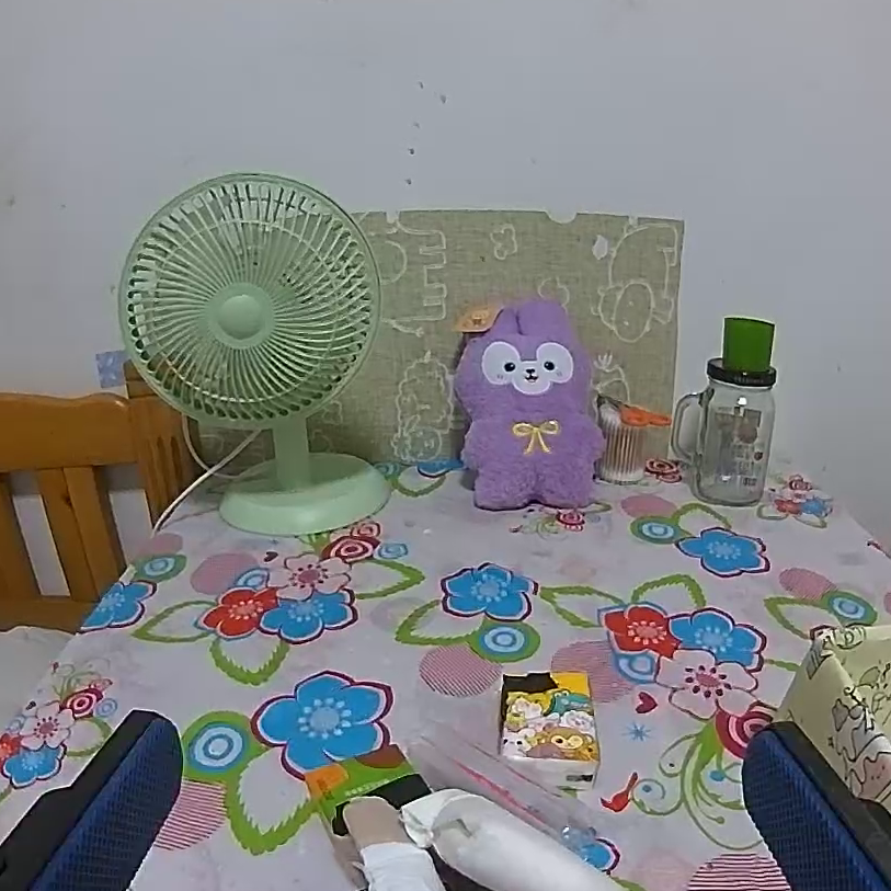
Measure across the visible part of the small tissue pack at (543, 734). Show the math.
Real span ~ 5.3 cm
Edges: (498, 734), (596, 734)
Apparent span = 596 - 498 = 98 px
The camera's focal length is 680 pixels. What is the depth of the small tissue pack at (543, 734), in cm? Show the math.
Distance from the camera = focal length * real span / apparent span = 680 * 5.3 / 98 = 36.8 cm
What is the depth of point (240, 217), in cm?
45.5
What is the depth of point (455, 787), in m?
0.330
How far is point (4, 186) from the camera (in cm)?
60.6
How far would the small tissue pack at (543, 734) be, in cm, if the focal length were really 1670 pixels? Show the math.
Distance from the camera = focal length * real span / apparent span = 1670 * 5.3 / 98 = 90.3 cm
